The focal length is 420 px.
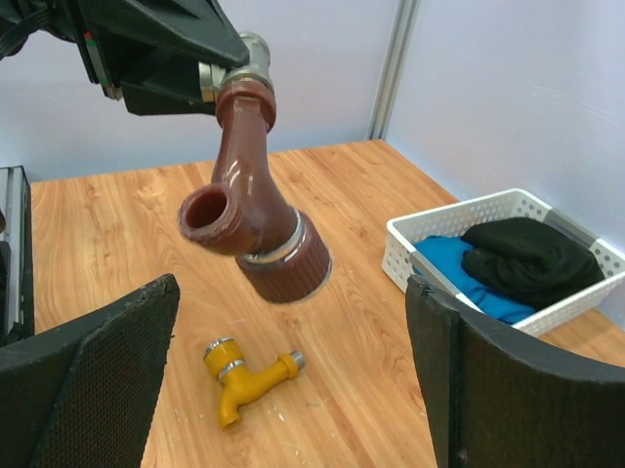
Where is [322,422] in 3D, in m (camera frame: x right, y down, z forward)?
(0.010, 0.191, 0.425)

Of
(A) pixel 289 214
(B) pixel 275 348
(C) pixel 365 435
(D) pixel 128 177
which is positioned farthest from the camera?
(D) pixel 128 177

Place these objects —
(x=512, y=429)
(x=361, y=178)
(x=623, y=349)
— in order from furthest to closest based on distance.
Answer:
(x=361, y=178)
(x=623, y=349)
(x=512, y=429)

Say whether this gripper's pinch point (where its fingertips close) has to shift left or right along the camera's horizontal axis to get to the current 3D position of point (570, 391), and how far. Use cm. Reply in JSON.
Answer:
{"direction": "right", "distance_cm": 4.1}

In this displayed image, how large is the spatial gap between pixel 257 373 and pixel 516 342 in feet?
1.258

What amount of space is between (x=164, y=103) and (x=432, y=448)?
15.66 inches

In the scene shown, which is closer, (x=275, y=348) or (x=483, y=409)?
(x=483, y=409)

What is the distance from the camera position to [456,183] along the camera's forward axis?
828mm

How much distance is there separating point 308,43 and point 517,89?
0.383 metres

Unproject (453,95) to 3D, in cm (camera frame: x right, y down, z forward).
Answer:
(26.8, -26.4, 79.5)

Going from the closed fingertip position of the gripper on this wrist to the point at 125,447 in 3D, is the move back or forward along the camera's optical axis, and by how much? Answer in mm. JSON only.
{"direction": "back", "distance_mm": 47}

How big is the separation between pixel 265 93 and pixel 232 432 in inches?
13.30

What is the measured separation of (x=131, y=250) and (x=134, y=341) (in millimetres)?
520

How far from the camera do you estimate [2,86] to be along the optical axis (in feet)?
2.032

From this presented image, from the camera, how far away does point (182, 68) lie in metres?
0.234

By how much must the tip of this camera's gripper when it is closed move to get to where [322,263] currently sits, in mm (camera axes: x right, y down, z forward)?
(11, -6, 29)

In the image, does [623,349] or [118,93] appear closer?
[118,93]

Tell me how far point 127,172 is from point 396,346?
54.0 centimetres

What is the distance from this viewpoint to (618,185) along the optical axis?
1.899 ft

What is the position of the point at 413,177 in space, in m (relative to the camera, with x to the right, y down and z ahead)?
(0.205, -0.114, 0.855)

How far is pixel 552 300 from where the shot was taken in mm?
534

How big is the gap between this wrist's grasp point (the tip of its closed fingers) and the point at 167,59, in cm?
16.6

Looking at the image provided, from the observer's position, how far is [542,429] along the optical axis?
0.061 meters

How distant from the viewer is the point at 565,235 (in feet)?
2.093

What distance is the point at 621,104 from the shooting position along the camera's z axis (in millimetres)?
557

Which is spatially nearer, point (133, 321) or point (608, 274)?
point (133, 321)

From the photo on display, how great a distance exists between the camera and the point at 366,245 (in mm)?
661
